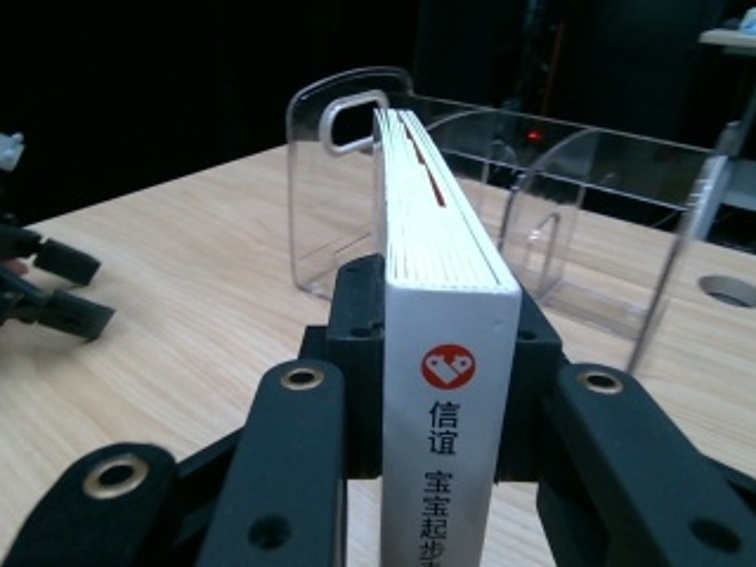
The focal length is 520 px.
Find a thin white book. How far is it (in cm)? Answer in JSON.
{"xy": [452, 289], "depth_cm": 6.9}
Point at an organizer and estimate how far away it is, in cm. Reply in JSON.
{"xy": [667, 173], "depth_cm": 33.0}
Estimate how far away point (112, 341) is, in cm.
33.9
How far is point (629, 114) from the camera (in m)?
1.665
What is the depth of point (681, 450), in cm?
6.0
